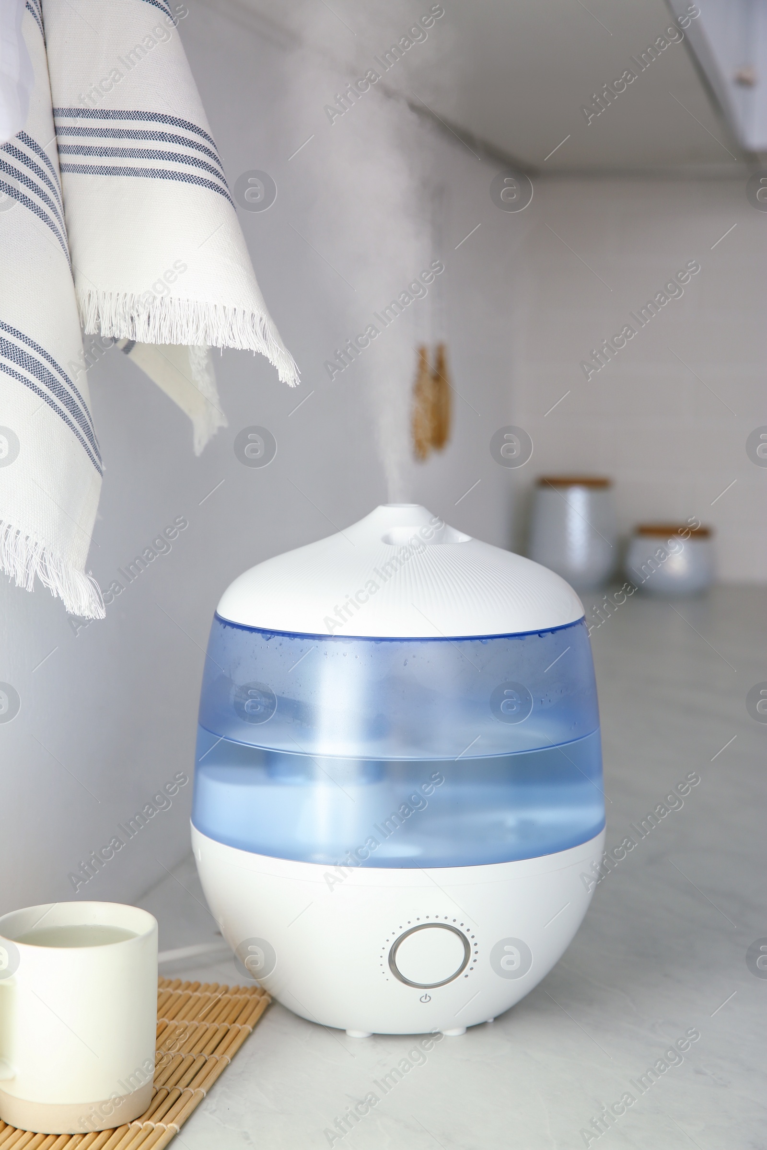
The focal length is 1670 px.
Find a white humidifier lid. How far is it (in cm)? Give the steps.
Location: (400, 583)
Edge pixels: (235, 583), (573, 590)
Span in the image = sqrt((573 - 235)^2 + (590 - 583)^2) = 338 px
Physical span: about 18.2 cm
Depth = focal length * physical span / span in the image = 1670 * 18.2 / 338 = 89.9 cm
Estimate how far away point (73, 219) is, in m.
0.87
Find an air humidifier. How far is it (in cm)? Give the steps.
Location: (399, 775)
Edge pixels: (394, 1033), (399, 504)
Span in the image = sqrt((399 - 394)^2 + (1033 - 504)^2) = 529 px
Physical span: about 28.2 cm
Depth = focal length * physical span / span in the image = 1670 * 28.2 / 529 = 89.0 cm
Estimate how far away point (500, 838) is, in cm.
88.0
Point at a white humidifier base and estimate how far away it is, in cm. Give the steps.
Location: (396, 934)
Edge pixels: (220, 927), (572, 937)
Span in the image = sqrt((572 - 220)^2 + (937 - 927)^2) = 352 px
Physical span: about 19.0 cm
Depth = focal length * physical span / span in the image = 1670 * 19.0 / 352 = 90.1 cm
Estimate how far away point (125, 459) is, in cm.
108.0
